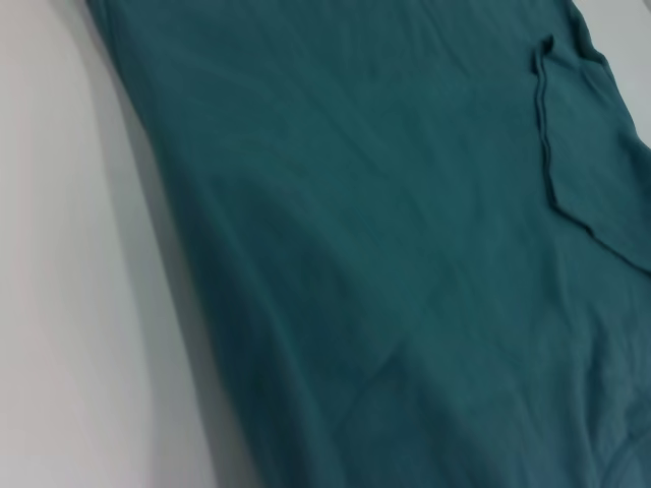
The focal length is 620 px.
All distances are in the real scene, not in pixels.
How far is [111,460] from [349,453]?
3.25 inches

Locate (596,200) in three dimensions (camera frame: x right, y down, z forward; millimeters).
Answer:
(190, -32, 427)

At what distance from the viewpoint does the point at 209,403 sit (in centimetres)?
19.8

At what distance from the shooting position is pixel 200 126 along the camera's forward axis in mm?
239

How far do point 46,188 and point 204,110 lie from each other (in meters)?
0.072

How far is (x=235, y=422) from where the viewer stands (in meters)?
0.200

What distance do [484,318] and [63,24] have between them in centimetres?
21.8

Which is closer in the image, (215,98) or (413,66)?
(215,98)

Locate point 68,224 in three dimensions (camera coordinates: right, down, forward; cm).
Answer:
(-7.9, -0.8, 19.7)

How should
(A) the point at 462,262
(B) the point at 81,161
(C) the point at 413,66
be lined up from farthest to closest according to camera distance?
(C) the point at 413,66 → (A) the point at 462,262 → (B) the point at 81,161

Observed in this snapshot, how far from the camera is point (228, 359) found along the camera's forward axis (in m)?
0.209

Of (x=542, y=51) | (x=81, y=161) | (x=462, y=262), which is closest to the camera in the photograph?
(x=81, y=161)

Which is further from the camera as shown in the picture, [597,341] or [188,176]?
[597,341]

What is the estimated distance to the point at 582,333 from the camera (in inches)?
13.40

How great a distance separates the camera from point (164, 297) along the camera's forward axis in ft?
0.674

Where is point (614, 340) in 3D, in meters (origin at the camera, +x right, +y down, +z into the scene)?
(0.169, 0.053, 0.358)

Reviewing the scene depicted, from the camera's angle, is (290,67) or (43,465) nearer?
(43,465)

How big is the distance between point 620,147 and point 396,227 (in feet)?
0.961

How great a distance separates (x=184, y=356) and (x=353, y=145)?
0.460ft

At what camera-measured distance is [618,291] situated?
38.8cm

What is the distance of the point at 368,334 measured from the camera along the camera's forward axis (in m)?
0.244

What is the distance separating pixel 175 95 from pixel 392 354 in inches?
5.21

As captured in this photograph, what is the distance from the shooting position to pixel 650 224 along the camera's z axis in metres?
0.459
